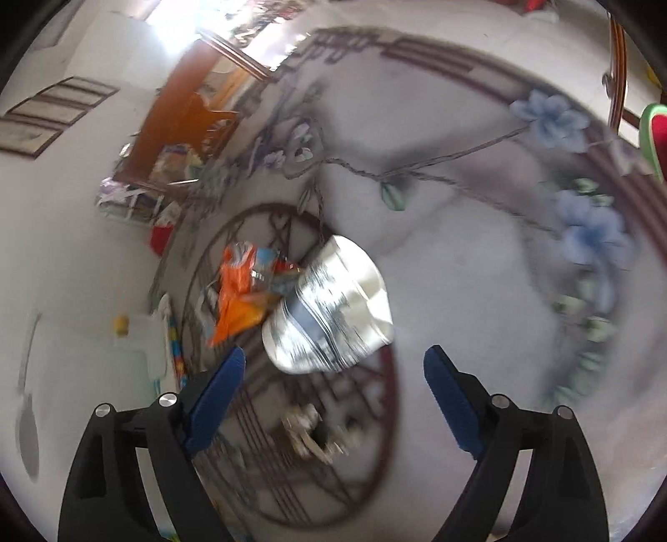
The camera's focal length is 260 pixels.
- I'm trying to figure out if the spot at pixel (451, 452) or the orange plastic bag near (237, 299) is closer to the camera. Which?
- the spot at pixel (451, 452)
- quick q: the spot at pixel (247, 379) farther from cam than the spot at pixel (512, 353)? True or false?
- true
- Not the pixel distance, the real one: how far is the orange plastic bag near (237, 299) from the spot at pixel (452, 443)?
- about 20.1 cm
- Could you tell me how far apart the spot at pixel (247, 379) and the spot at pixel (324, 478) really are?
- about 14.5 cm
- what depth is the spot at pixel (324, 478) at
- about 18.9 cm
